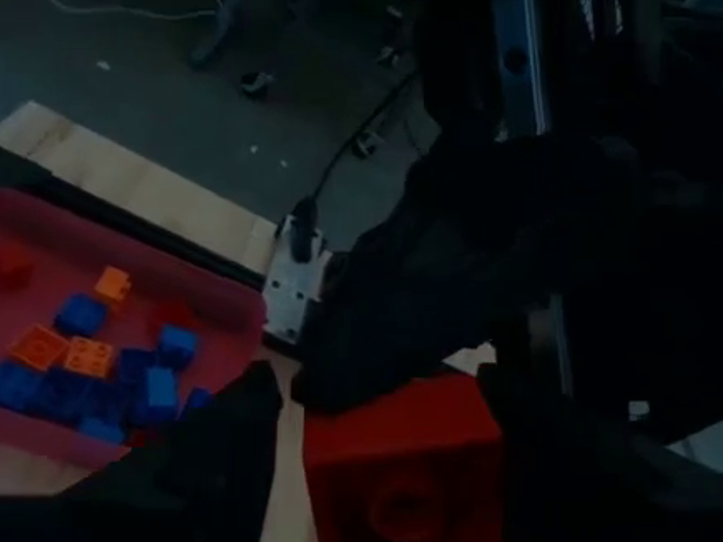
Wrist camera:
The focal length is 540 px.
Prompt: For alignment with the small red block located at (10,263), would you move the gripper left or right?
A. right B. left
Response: B

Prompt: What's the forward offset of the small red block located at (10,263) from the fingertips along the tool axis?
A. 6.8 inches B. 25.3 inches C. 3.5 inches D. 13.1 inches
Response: D

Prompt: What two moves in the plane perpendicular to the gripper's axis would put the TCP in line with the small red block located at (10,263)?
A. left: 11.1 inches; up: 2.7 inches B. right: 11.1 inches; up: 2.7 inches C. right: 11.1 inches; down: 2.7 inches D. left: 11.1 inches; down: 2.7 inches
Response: D

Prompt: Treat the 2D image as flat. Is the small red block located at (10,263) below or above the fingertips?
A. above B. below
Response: A

